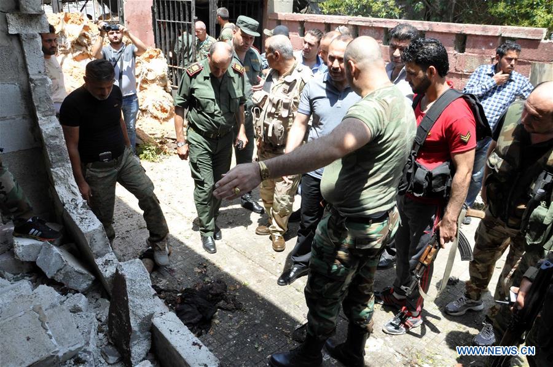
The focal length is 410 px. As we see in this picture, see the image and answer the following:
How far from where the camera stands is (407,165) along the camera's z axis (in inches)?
119

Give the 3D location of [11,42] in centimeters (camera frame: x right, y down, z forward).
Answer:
(-198, -105, 309)

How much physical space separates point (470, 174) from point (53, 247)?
2.97 meters

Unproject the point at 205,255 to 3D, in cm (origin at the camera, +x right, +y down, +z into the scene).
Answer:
(-73, 74, 427)

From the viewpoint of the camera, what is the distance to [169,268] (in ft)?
13.1

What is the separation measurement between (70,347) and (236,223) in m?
2.80

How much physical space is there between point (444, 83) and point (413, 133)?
0.70m

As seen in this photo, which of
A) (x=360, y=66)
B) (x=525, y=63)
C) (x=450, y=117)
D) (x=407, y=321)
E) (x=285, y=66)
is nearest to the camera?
(x=360, y=66)

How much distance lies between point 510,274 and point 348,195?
159cm

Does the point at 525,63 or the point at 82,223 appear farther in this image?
the point at 525,63

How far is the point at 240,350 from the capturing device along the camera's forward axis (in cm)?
310

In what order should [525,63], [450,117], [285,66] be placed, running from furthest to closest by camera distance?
[525,63], [285,66], [450,117]

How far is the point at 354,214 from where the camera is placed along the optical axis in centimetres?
252

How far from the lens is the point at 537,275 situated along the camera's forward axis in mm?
2219

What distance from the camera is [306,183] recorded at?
3.77 meters

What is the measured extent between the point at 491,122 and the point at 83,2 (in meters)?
9.23

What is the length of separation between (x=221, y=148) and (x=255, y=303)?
172cm

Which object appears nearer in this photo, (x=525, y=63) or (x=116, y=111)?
(x=116, y=111)

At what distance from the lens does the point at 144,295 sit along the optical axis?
2479mm

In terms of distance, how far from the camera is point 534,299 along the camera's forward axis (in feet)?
7.29

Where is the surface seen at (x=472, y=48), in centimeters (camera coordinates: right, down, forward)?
(274, -188, 578)

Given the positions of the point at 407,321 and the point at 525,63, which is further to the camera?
the point at 525,63

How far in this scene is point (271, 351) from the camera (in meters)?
3.11
